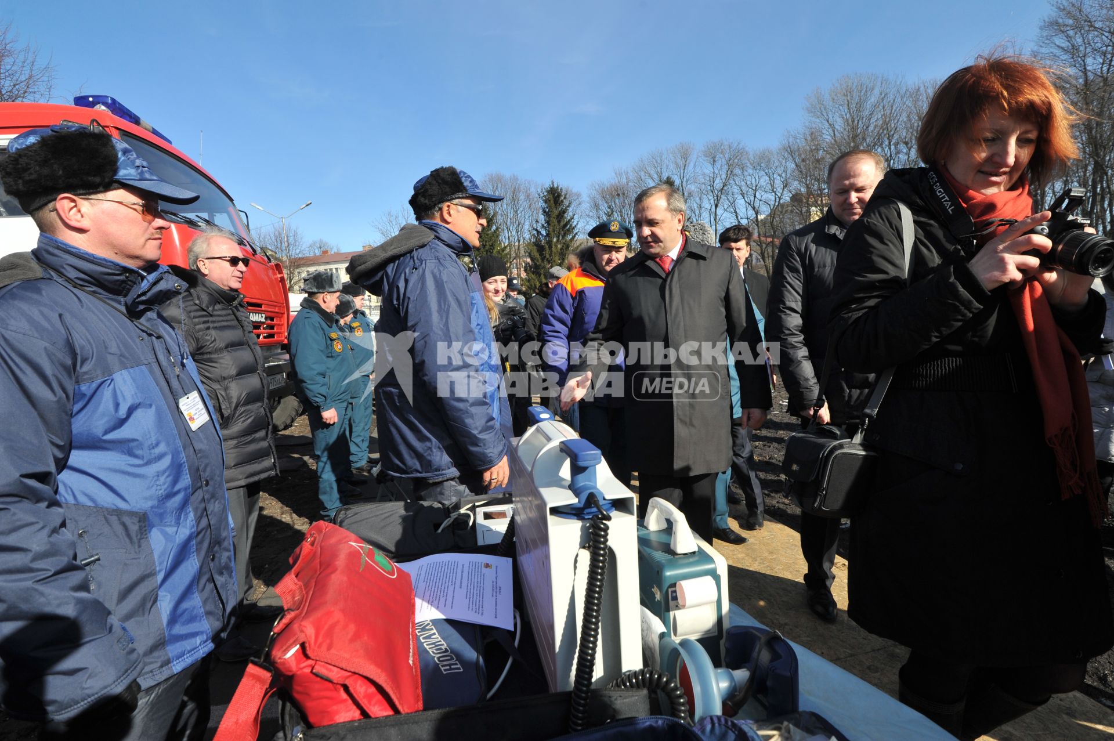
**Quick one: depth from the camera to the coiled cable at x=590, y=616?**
90.9 cm, roughly.

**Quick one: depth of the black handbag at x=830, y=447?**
132.0 cm, roughly.

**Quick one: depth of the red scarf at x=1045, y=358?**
120.6 cm, roughly.

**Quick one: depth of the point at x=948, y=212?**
129.9 cm, roughly.

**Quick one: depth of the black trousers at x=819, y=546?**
242.2 cm, roughly.

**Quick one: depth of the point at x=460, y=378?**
197.1 cm, roughly.

